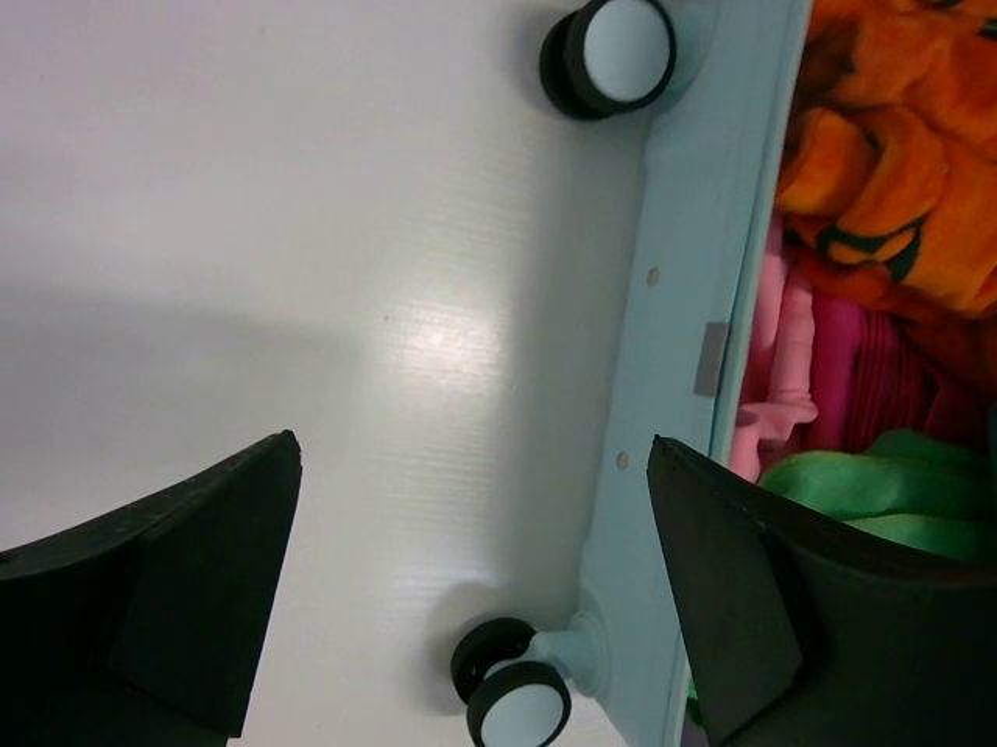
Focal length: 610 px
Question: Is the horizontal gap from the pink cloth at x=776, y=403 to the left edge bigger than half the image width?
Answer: Yes

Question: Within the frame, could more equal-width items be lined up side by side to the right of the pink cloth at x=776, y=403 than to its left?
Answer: No

